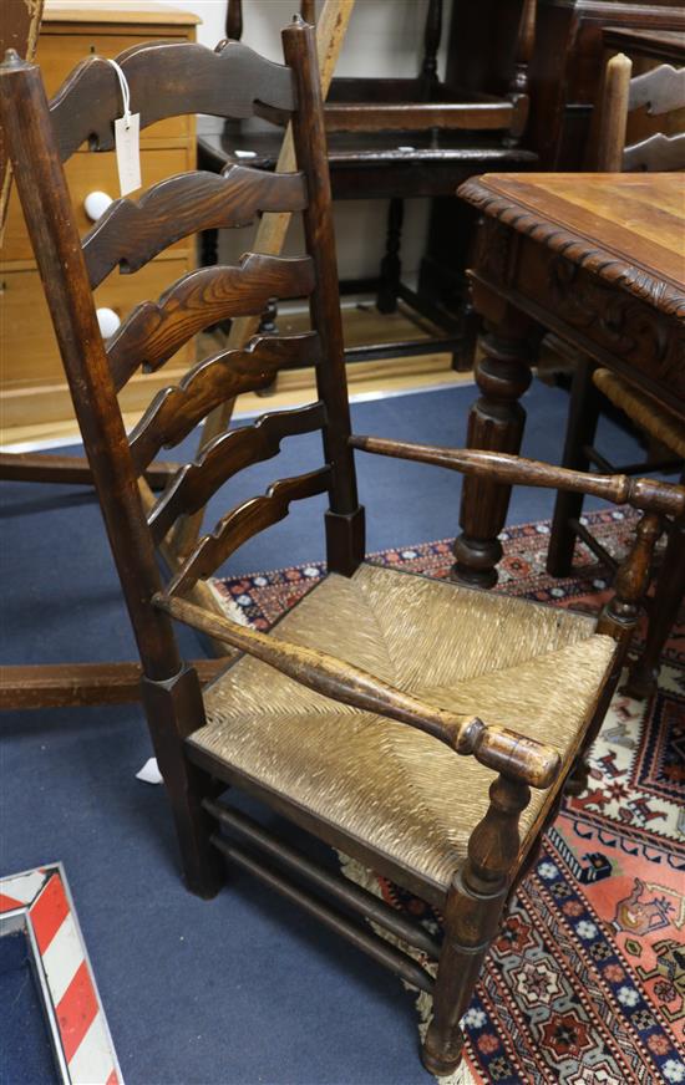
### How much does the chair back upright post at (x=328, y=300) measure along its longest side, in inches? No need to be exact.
27

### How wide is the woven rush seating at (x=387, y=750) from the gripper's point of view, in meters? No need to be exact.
0.50

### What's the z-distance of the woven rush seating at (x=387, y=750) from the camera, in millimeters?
1513

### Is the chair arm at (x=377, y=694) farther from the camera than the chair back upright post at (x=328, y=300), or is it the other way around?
chair back upright post

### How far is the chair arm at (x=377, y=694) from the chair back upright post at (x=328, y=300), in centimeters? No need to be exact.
57

